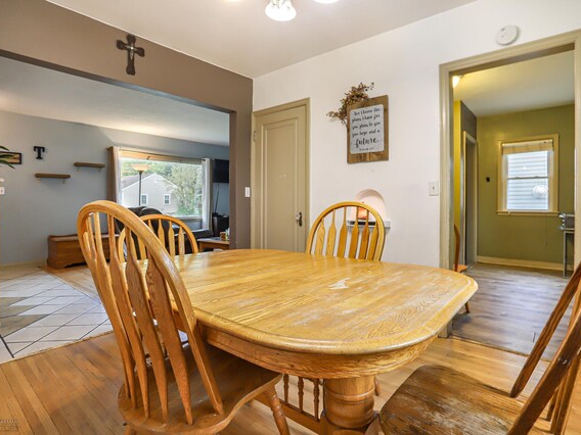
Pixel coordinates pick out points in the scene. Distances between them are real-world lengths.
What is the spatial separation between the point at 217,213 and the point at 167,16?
5.58 m

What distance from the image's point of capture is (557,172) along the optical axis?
482 cm

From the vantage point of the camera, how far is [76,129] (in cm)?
542

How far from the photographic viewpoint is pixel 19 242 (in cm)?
486

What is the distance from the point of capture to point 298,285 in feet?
3.47

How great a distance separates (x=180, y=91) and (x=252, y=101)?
0.89 meters

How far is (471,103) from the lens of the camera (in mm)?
4639

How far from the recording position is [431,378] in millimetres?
980

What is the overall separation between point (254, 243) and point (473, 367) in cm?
231

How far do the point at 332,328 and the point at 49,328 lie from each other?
9.31 ft

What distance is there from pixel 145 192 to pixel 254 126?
390cm

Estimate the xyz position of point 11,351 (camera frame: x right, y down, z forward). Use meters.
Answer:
(-1.88, 0.91, 2.13)

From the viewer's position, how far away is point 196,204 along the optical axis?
7480mm

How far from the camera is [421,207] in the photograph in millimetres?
2453

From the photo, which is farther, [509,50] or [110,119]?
[110,119]

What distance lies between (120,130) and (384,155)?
17.4ft

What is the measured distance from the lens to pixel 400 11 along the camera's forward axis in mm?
2350

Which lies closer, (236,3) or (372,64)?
(236,3)

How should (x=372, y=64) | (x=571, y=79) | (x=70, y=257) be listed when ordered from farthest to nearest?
(x=70, y=257) > (x=571, y=79) > (x=372, y=64)

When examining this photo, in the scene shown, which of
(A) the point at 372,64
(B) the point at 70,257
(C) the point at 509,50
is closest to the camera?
(C) the point at 509,50

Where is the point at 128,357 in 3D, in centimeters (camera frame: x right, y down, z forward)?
(-45, 39, 88)

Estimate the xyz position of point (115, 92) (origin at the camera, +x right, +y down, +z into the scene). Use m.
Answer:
(-2.21, -1.58, 3.99)

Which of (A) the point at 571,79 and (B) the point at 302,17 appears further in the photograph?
(A) the point at 571,79
